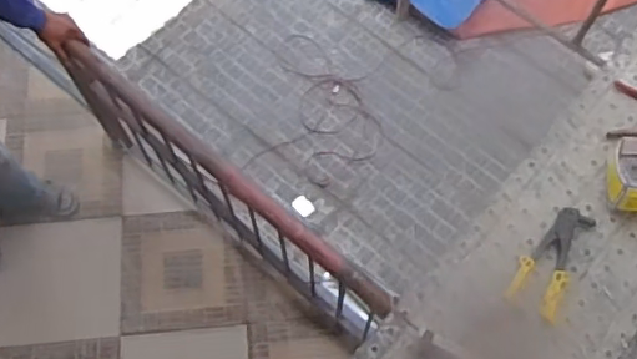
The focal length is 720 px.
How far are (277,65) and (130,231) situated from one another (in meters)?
0.843

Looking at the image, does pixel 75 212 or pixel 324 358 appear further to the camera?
pixel 75 212

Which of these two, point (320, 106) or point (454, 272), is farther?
point (320, 106)

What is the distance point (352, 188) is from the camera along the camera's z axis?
2.633 m

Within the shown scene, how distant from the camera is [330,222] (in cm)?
259.2

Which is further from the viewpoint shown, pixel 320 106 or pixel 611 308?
pixel 320 106

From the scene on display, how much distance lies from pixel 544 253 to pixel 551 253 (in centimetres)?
1.6

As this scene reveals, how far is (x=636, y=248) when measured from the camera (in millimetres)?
1577

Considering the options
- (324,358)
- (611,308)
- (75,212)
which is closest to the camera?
(611,308)

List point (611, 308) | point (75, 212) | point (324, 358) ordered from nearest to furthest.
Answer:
point (611, 308)
point (324, 358)
point (75, 212)

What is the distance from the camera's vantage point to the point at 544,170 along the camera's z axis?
163.8cm

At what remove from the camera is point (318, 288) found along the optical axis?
7.785ft

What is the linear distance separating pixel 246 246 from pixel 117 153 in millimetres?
644

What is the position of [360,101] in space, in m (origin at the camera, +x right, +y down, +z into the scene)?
(0.164, -0.301, 2.779)

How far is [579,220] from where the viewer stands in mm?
1579

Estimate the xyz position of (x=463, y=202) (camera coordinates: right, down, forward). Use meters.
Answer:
(0.520, 0.083, 2.569)

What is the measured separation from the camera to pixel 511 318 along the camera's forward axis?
149.7cm

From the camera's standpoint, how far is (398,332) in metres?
1.529

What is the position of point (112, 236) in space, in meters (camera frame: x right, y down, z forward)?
(-0.709, 0.195, 2.534)

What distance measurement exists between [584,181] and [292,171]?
4.086 ft

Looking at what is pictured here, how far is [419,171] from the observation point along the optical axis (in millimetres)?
2644

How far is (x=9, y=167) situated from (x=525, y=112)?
1805mm

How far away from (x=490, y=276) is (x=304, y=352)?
41.45 inches
